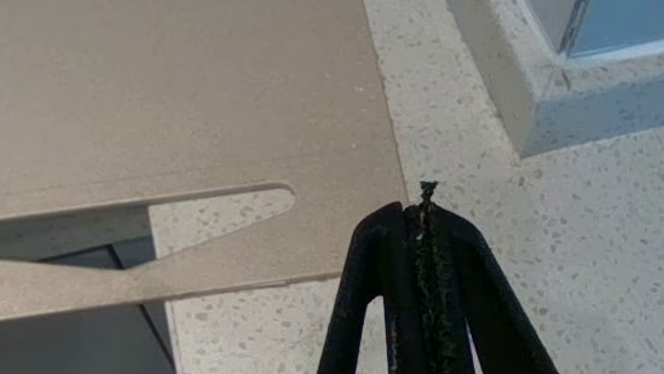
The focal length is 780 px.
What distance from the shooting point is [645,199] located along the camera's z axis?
0.34 m

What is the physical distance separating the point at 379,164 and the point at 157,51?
123 millimetres

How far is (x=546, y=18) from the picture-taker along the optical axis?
0.33m

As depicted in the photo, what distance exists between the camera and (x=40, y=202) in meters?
0.34

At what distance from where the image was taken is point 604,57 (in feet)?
1.08

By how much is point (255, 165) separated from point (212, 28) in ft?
0.26

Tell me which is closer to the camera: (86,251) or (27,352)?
(86,251)

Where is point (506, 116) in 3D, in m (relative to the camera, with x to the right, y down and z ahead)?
(0.077, -0.031, 0.350)

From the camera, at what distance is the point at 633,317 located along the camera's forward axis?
0.31 metres

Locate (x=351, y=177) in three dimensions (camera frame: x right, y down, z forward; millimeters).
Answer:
(8, -4, 338)

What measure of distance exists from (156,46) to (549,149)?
189mm

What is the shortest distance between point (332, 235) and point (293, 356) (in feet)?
0.18

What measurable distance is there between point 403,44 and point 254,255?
130 millimetres

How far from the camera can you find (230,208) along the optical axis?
0.34m

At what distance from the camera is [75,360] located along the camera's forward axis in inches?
19.30

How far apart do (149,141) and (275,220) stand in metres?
0.07

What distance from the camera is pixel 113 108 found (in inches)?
14.38

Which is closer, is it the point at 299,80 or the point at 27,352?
the point at 299,80

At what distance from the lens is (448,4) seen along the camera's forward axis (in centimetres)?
39.0

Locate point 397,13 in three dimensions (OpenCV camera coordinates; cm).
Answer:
(3.2, -8.3, 39.0)
